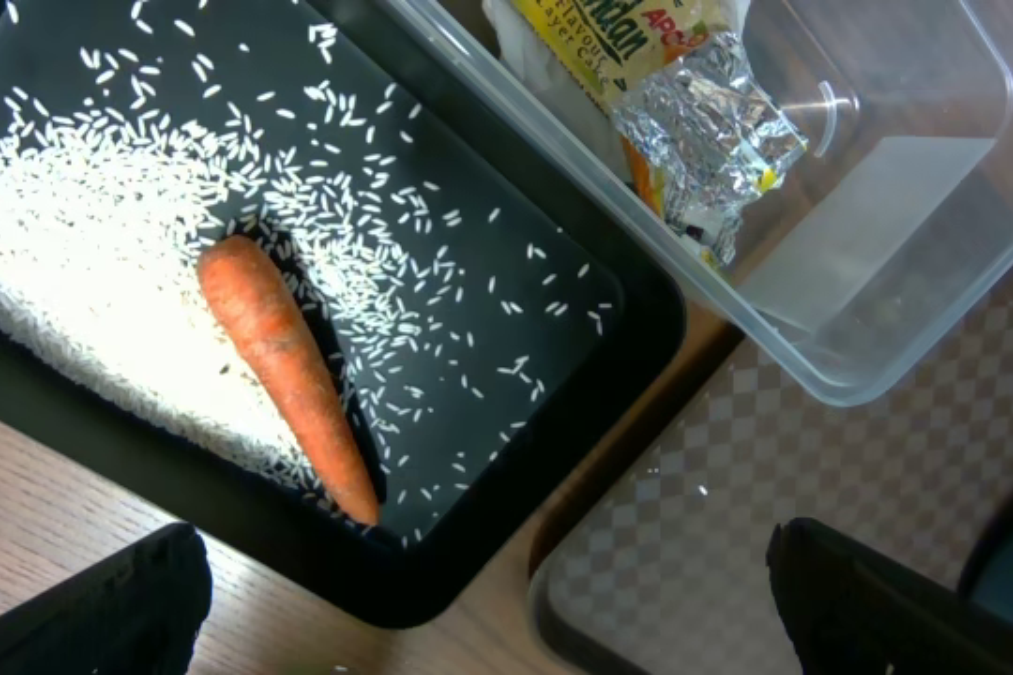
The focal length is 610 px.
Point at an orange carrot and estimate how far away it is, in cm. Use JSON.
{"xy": [248, 299], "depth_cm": 21.9}
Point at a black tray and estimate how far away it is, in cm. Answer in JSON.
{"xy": [394, 584], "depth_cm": 28.3}
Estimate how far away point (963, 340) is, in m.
0.306
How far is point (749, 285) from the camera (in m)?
0.268
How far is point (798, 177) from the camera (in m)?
0.267
